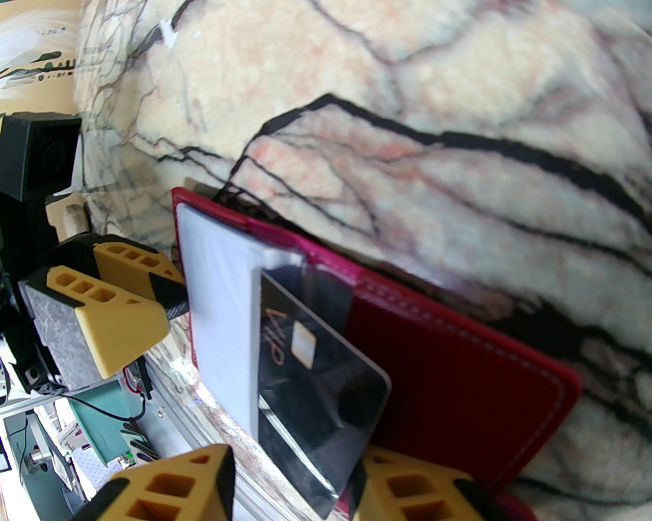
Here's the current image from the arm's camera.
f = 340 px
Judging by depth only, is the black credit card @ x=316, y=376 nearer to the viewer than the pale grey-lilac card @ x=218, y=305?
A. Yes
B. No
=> A. Yes
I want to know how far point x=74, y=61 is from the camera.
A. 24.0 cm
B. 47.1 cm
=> B. 47.1 cm
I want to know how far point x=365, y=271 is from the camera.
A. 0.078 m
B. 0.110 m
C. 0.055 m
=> A. 0.078 m
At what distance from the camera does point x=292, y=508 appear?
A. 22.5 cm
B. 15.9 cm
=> B. 15.9 cm
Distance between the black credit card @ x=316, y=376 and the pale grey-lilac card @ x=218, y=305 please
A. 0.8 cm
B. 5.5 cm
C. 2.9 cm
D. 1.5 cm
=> B. 5.5 cm
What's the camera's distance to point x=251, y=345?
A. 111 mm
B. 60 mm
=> A. 111 mm
